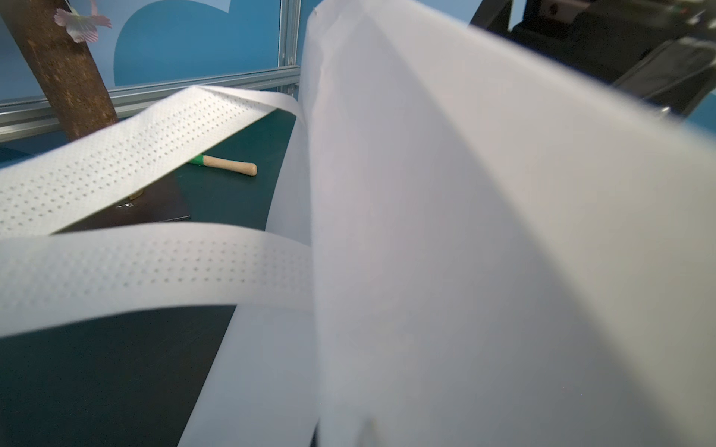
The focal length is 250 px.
Estimate the distance between the camera and the surface at (x=101, y=433).
[A] 8 inches
[B] 12 inches
[A]

What is the Euclidean distance between the surface at (x=294, y=66) and the surface at (x=93, y=380)?
[A] 52 inches
[B] 27 inches
[C] 8 inches
[D] 15 inches
[B]

is the surface at (x=354, y=422) further away than 2.2 inches from cam
[A] No
[B] Yes
[B]

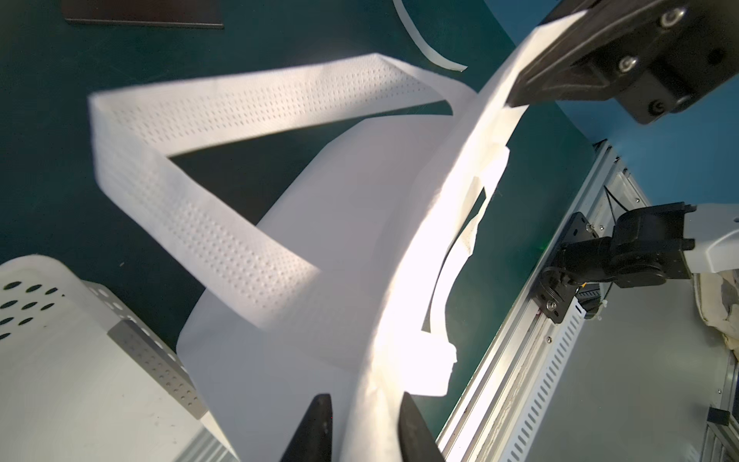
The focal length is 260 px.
Estimate the distance between the camera and the surface at (x=664, y=423).
[A] 19 inches
[B] 41 inches
[A]

What is the Euclidean distance between the surface at (x=623, y=392) and the surface at (x=664, y=423)?
[A] 3 inches
[B] 5 inches
[B]

is the surface at (x=483, y=374) further away than 30 inches from cam
[A] Yes
[B] No
[B]

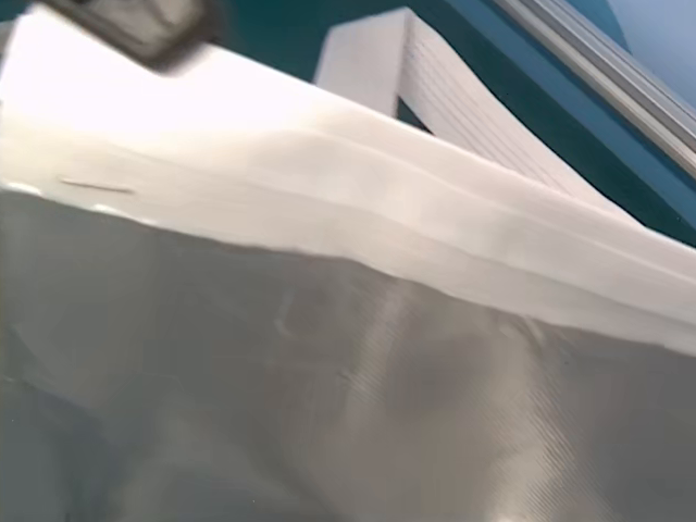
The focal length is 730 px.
Estimate the distance between the camera and the surface at (x=84, y=25).
[A] 11 inches
[B] 23 inches
[C] 6 inches
[C]

What is the Euclidean distance between the surface at (x=552, y=75) and the surface at (x=84, y=25)?
[A] 17 inches
[B] 24 inches
[C] 11 inches
[B]

is the surface at (x=3, y=176) further away than 13 inches from cam
[A] No
[B] Yes
[A]

